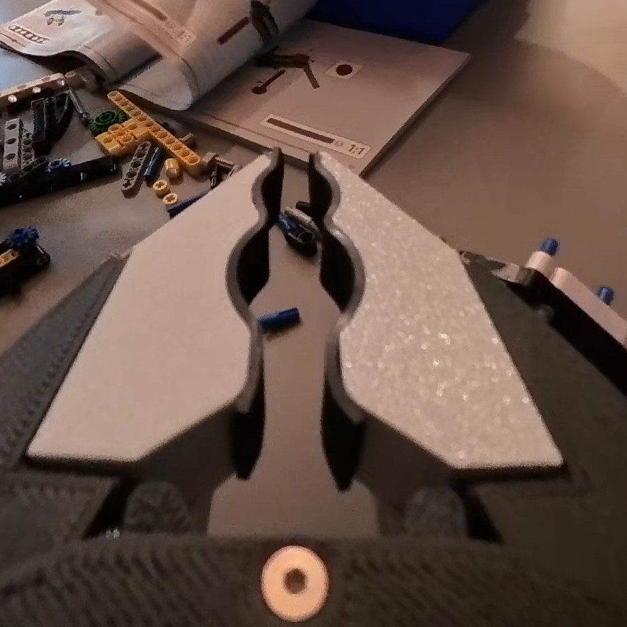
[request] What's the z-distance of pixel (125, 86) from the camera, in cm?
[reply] 32.5 cm
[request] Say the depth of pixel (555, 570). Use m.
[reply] 0.057 m
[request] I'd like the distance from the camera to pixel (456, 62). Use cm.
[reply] 29.7 cm
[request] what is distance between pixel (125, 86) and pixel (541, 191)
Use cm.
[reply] 25.4 cm
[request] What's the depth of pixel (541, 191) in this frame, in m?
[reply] 0.240 m
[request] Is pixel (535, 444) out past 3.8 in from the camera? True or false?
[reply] false
